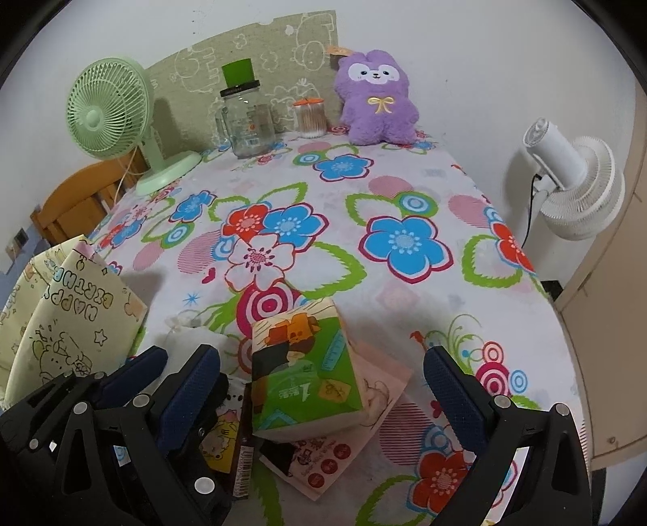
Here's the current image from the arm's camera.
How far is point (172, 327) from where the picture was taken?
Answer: 17.7 centimetres
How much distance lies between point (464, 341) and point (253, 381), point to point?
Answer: 13.0 centimetres
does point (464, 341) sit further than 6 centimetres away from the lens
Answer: Yes
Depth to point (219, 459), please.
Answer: 9.1 centimetres
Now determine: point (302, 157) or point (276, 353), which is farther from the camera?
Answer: Point (302, 157)
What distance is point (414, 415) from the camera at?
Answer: 11.7 centimetres
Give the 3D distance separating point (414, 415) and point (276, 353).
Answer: 8.4 centimetres
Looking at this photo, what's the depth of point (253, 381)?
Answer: 11.6 centimetres
